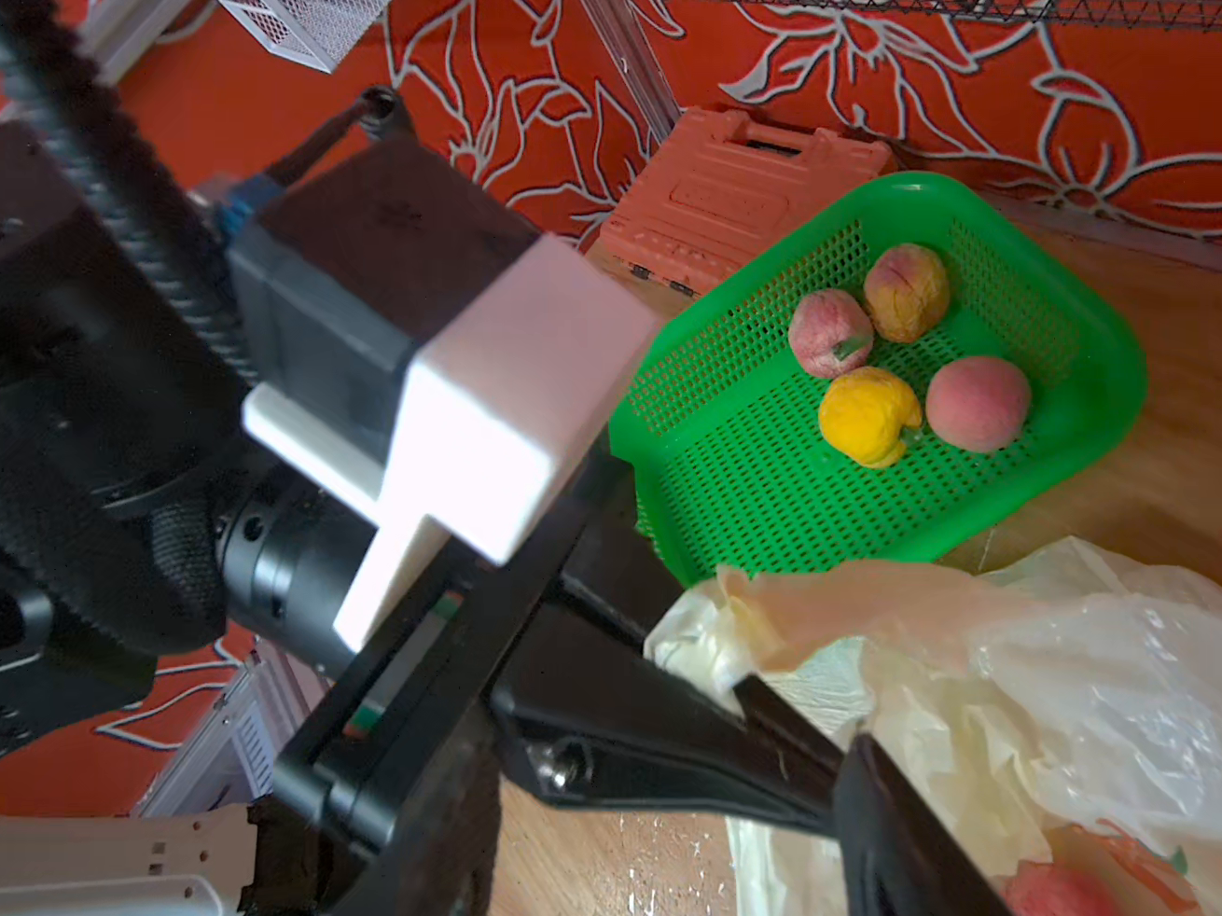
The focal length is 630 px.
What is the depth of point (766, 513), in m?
0.524
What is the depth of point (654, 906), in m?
0.440
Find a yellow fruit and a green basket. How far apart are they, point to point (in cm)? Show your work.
Yellow fruit: pixel (868, 413), depth: about 45.1 cm
Green basket: pixel (750, 498), depth: about 53.7 cm
Gap across the image: about 10.1 cm
Depth gap = 53.7 - 45.1 = 8.6 cm
Straight-line distance = sqrt(gap across the image^2 + depth gap^2) = sqrt(10.1^2 + 8.6^2) = 13.3 cm
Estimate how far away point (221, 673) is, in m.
0.737
